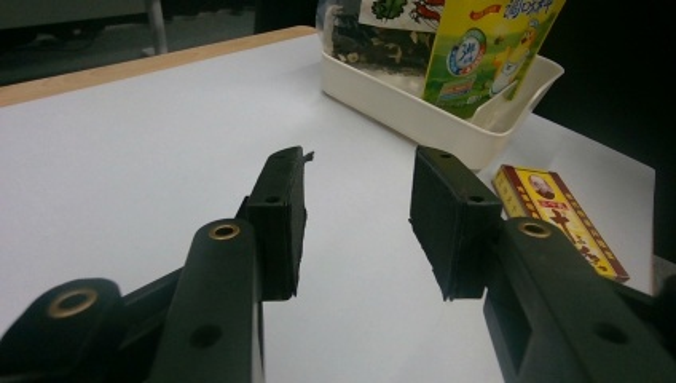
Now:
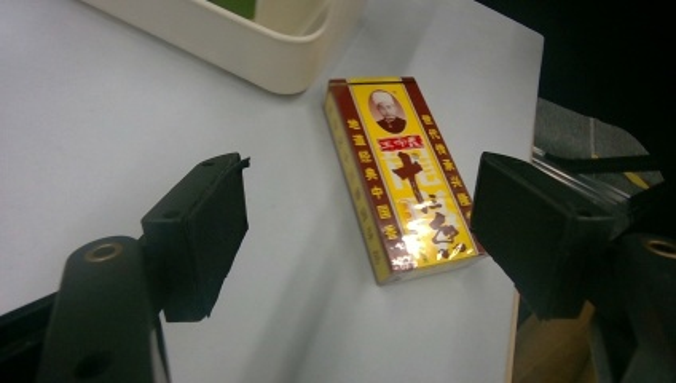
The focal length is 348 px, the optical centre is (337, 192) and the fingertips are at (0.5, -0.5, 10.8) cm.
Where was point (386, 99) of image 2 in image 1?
[540, 180]
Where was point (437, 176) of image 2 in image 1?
[580, 227]
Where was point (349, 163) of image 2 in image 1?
[518, 211]
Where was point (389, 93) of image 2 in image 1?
[541, 177]
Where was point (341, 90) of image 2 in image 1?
[511, 170]
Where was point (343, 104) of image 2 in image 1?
[512, 178]
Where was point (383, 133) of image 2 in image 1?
[540, 197]
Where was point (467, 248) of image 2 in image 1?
[608, 269]
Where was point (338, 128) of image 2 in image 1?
[508, 191]
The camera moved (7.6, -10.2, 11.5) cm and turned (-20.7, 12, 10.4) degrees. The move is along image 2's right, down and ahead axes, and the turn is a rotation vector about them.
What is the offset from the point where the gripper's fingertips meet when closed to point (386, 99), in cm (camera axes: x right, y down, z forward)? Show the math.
Match in image 1: (540, 180)
Lens distortion: small
Without the rotation = (540, 180) rotated by (20.7, -12, -10.4) degrees = (449, 23)
Shift in y = 23 - 99 = -76 px
Pixels from centre = 23 - 192 = -169 px
Depth = (focal length × move down - pixels from centre × move ahead) / shift = (348 × (-10.2) - (-169) × 11.5) / (-76) = (-3549.6 - (-1943.5)) / (-76) = -1606.1 / (-76) = 21.1 cm
Right of the camera = (x - centre x) × depth / focal length = (386 - 337) × 21.1 / 348 = 3.0 cm
Down from the camera = (y - centre y) × depth / focal length = (99 - 192) × 21.1 / 348 = -5.6 cm
Offset = (right, down, depth) - fingertips = (3.0, -5.6, 21.1) - (0.5, -0.5, 10.8) = (2.5, -5.1, 10.3) cm
Between the fingers? no
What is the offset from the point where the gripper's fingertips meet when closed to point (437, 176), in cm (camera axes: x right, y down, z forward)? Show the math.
Match in image 1: (580, 227)
Lens distortion: small
Without the rotation = (580, 227) rotated by (20.7, -12, -10.4) degrees = (484, 66)
Shift in y = 66 - 176 = -110 px
Pixels from centre = 66 - 192 = -126 px
Depth = (focal length × move down - pixels from centre × move ahead) / shift = (348 × (-10.2) - (-126) × 11.5) / (-110) = (-3549.6 - (-1449)) / (-110) = -2100.6 / (-110) = 19.1 cm
Right of the camera = (x - centre x) × depth / focal length = (437 - 337) × 19.1 / 348 = 5.5 cm
Down from the camera = (y - centre y) × depth / focal length = (176 - 192) × 19.1 / 348 = -0.9 cm
Offset = (right, down, depth) - fingertips = (5.5, -0.9, 19.1) - (0.5, -0.5, 10.8) = (5.0, -0.4, 8.3) cm
Between the fingers? no
